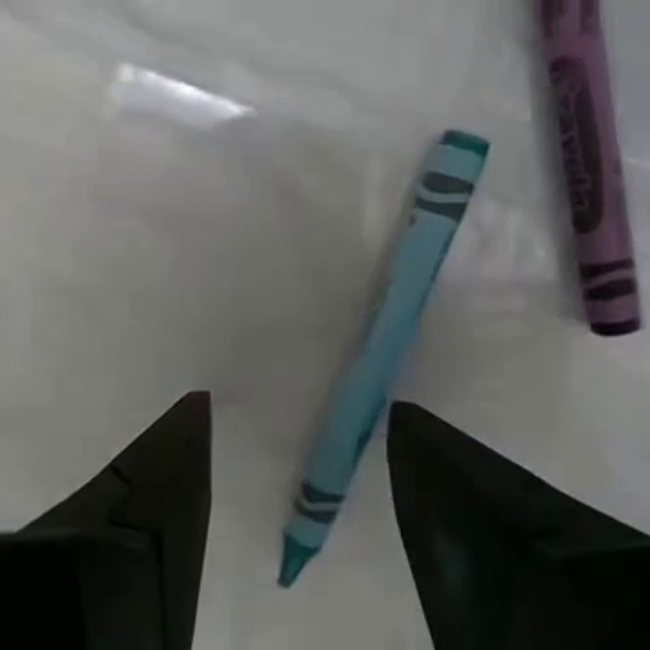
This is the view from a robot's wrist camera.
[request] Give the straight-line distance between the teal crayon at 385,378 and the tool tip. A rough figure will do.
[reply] 0.02 m
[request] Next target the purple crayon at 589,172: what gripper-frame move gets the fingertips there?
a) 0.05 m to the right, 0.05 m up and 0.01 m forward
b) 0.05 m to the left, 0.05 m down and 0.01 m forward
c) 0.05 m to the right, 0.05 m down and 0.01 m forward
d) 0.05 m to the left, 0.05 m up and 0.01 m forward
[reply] a
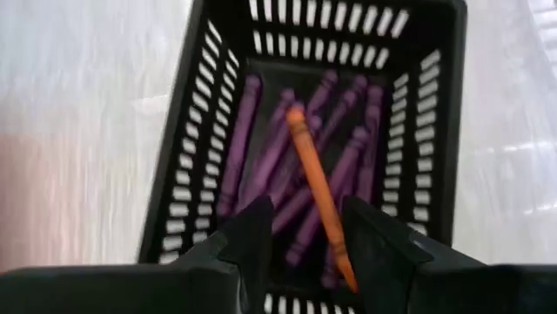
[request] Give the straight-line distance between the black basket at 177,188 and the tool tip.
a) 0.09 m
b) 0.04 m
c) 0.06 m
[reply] c
